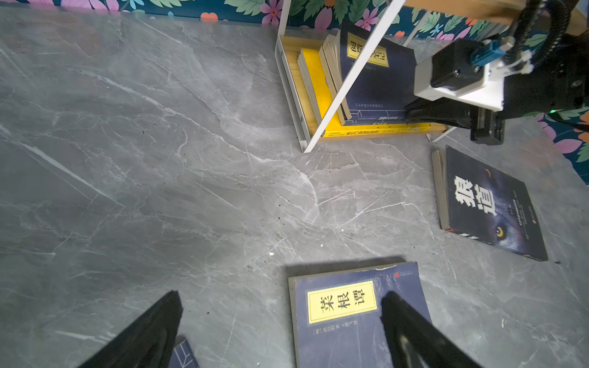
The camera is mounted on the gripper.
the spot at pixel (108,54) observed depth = 30.1 cm
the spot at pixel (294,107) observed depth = 34.0 cm
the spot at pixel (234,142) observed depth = 29.8 cm
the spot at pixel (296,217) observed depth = 28.0 cm
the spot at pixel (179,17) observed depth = 36.6 cm
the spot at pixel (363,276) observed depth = 25.6 cm
